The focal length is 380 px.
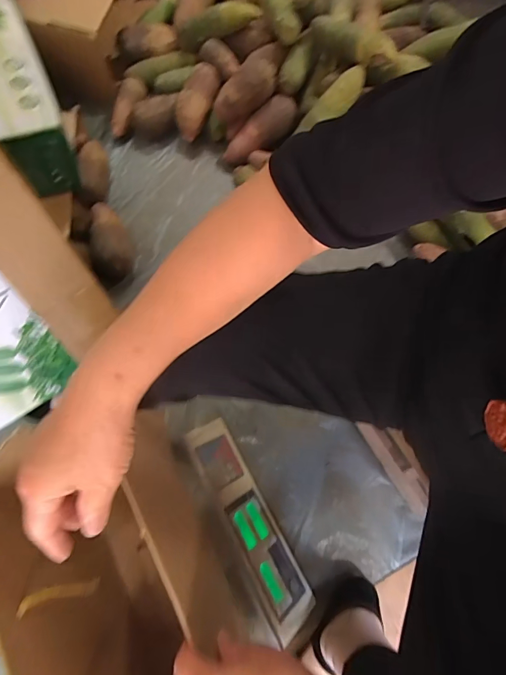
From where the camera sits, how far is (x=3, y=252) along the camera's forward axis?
0.508m

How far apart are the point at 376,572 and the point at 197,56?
1118 mm

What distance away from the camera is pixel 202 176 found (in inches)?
34.33

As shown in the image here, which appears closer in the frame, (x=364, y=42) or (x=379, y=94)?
(x=379, y=94)

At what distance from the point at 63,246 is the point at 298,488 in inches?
21.46

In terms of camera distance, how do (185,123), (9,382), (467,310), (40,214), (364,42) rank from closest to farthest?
(467,310)
(40,214)
(9,382)
(364,42)
(185,123)

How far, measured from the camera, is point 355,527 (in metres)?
0.666

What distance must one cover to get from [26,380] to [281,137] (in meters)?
0.697

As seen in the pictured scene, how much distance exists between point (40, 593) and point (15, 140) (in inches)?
24.41

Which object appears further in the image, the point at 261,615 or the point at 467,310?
the point at 261,615

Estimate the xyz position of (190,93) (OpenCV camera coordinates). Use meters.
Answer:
(-0.136, -0.526, 0.821)

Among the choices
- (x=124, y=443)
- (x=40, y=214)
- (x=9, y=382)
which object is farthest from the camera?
(x=9, y=382)

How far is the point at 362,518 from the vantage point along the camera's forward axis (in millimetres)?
669

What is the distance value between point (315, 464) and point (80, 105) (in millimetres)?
907

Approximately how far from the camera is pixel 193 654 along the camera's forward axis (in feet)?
0.937

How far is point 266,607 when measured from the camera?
55.6 centimetres

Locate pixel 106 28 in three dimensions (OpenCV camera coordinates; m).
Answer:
(-0.394, -0.834, 1.028)

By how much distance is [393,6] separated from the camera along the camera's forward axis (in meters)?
0.955

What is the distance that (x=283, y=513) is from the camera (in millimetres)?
659

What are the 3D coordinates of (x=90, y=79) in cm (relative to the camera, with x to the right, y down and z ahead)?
(-36.3, -57.6, 84.9)

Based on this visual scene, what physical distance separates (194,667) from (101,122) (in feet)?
3.380

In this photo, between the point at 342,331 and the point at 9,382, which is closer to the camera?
the point at 342,331

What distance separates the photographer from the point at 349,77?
2.399 ft
